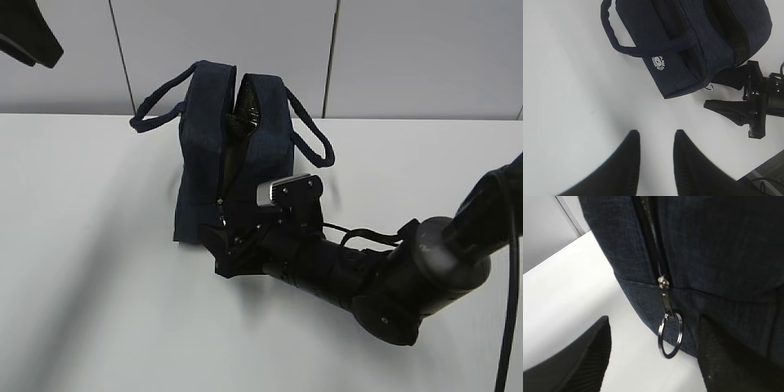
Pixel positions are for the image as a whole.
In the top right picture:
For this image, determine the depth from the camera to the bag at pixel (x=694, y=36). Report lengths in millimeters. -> 234 mm
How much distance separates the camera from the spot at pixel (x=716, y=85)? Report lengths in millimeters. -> 437 mm
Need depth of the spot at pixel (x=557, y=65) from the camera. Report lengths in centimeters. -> 38.4 cm
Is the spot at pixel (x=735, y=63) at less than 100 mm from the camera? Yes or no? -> no
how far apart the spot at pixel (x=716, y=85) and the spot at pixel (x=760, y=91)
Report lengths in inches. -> 5.8 in
